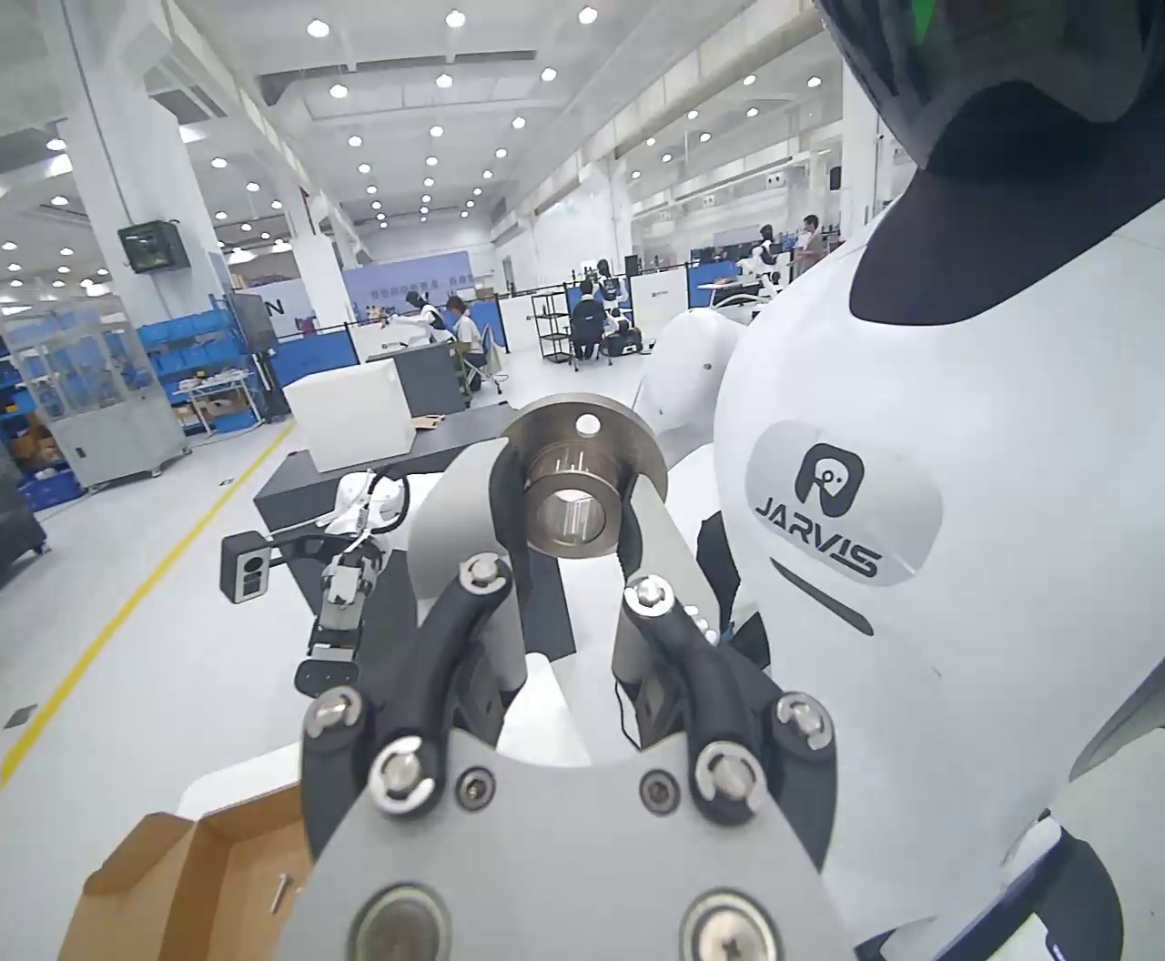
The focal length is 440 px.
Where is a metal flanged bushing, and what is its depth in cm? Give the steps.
Position in the image: (584, 449)
Edge pixels: (573, 394), (608, 553)
Size in pixels = sqrt((608 - 573)**2 + (553 - 394)**2) = 163 px
True size ~ 5.2 cm
Distance from the camera = focal length * true size / size in pixels = 440 * 5.2 / 163 = 14.0 cm
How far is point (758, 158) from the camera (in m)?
6.16
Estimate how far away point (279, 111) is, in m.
5.70
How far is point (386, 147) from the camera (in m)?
6.30
